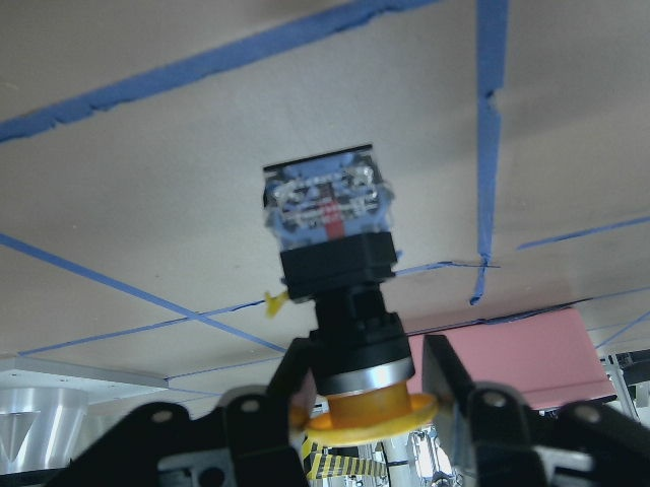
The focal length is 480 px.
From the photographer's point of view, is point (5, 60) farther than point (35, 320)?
No

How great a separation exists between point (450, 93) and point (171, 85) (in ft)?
0.330

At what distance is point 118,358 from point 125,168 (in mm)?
367

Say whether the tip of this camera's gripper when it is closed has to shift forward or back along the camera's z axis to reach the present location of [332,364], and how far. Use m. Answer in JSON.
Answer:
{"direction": "back", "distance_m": 0.034}

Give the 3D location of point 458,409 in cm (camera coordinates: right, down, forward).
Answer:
(3.0, 4.0, 11.5)

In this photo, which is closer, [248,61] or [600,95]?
[248,61]

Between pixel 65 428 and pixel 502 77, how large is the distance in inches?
23.57

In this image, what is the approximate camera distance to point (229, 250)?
28.4 centimetres

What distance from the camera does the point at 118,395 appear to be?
24.80 inches

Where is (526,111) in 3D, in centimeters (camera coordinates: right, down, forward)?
(8.0, -5.4, 19.5)

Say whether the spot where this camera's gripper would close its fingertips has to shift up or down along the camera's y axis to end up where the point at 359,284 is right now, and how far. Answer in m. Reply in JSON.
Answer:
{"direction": "up", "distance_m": 0.027}

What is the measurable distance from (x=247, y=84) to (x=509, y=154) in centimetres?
13.0

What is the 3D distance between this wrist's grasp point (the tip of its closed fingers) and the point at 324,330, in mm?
36

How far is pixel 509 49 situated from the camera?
0.162 metres

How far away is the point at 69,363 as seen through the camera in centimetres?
48.8

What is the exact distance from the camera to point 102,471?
88 millimetres

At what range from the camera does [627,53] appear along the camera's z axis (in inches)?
6.75

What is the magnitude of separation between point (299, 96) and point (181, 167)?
2.50 inches

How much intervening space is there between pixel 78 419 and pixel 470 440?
61.9cm

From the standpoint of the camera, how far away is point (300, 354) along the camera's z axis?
138 mm

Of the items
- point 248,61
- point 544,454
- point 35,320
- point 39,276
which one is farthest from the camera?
point 35,320

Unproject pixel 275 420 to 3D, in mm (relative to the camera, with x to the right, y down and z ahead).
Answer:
(-13, 39, 103)

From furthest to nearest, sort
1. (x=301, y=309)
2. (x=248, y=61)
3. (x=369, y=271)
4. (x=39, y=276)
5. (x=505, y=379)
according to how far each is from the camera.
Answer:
(x=505, y=379)
(x=301, y=309)
(x=39, y=276)
(x=248, y=61)
(x=369, y=271)

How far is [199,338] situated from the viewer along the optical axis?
466mm

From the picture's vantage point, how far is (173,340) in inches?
18.15

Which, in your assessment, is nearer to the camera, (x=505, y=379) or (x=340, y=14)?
(x=340, y=14)

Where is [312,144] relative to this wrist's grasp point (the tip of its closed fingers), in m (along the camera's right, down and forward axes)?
(-0.020, -0.079, 0.039)
